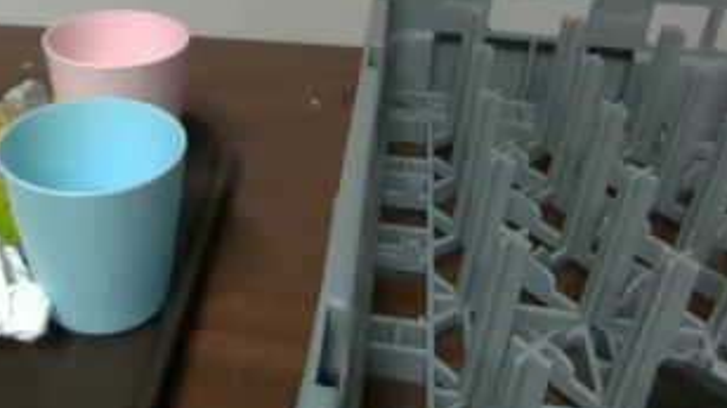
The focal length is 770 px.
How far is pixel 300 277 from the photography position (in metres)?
0.377

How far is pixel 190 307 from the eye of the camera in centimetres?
35.0

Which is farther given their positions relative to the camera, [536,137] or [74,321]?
[536,137]

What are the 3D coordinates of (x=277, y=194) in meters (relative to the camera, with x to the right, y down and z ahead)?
(-0.050, -0.006, 0.432)

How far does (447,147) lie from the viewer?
48.3 cm

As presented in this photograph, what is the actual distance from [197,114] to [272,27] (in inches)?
5.50

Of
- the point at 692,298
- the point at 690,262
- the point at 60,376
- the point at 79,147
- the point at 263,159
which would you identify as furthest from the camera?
the point at 263,159

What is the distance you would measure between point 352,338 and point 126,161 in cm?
15.3

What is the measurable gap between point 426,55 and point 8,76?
296 millimetres

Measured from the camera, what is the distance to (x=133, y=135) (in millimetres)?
327

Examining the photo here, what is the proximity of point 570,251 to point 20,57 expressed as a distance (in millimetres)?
414

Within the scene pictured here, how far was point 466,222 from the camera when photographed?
0.388 meters

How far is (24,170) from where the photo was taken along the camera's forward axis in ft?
1.002

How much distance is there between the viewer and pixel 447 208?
43.0 cm

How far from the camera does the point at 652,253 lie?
39.9 cm

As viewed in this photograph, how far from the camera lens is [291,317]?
35.2 centimetres

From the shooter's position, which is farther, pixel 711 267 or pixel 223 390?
pixel 711 267

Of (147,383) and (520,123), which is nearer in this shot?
(147,383)

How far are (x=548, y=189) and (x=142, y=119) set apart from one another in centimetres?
22.4

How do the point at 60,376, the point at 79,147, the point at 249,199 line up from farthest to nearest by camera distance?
the point at 249,199
the point at 79,147
the point at 60,376

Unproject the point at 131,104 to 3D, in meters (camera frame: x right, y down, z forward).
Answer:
(-0.102, -0.043, 0.324)

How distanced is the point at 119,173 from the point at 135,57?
0.106 m

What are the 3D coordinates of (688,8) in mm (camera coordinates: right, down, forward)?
(196, -121, 491)
